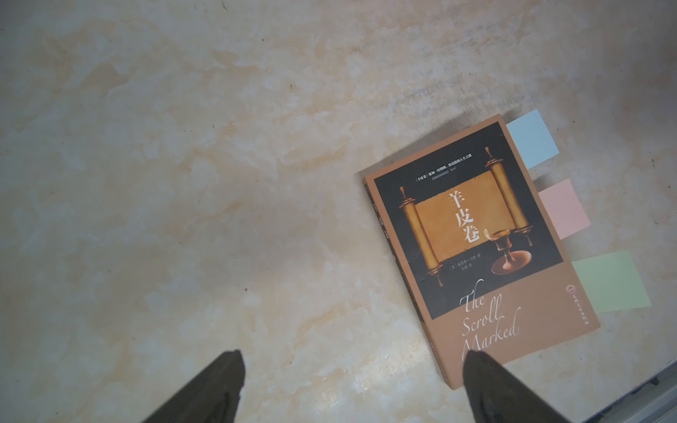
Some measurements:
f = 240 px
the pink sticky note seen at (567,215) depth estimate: 0.259 metres
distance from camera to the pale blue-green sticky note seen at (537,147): 0.243 metres
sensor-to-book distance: 0.216 metres
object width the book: 0.145 metres
